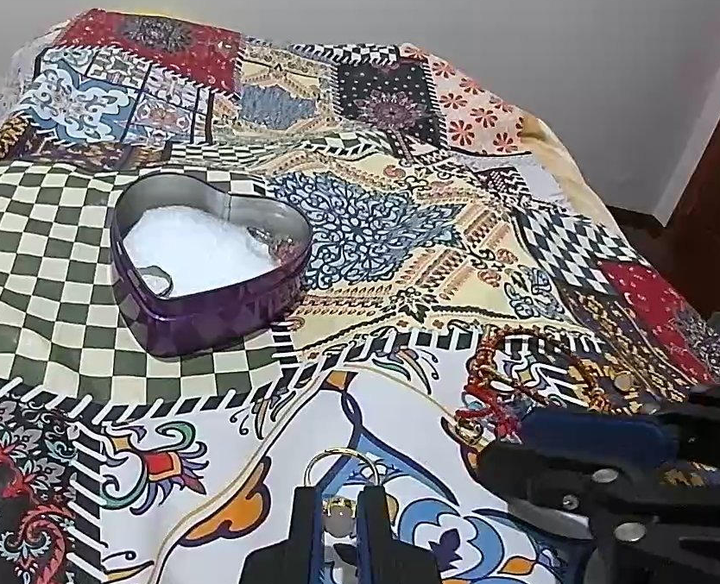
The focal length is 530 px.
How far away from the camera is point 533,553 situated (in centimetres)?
14.0

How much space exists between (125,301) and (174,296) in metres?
0.024

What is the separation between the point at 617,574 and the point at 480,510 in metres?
0.063

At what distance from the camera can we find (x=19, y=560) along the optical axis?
12.1 cm

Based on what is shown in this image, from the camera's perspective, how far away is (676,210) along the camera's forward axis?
6.509ft

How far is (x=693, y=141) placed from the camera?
1.890 meters

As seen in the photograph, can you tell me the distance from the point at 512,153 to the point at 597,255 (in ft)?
1.133

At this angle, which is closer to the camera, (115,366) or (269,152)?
(115,366)

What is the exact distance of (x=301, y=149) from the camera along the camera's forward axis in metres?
0.410

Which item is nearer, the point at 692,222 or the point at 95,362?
the point at 95,362

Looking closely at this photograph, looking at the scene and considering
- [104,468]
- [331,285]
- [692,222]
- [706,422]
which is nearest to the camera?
[706,422]

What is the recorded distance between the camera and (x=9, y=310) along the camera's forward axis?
0.199m

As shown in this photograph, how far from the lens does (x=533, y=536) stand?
0.481 feet

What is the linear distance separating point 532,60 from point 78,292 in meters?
1.698

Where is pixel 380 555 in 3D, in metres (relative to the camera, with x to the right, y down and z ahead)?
(0.004, 0.049, 0.092)

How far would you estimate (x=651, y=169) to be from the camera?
6.503ft

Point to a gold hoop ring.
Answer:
(338,462)

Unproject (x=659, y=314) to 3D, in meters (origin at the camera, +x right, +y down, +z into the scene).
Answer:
(0.232, 0.010, 0.367)

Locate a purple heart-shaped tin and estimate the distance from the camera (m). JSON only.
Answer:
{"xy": [211, 264], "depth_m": 0.244}
